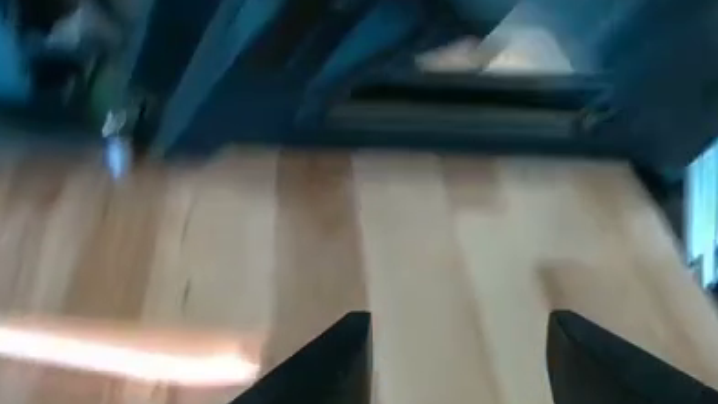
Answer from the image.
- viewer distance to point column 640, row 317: 28 cm
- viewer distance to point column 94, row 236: 29 cm
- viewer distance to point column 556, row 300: 29 cm
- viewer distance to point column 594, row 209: 35 cm
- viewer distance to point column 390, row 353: 25 cm
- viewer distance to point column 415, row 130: 36 cm
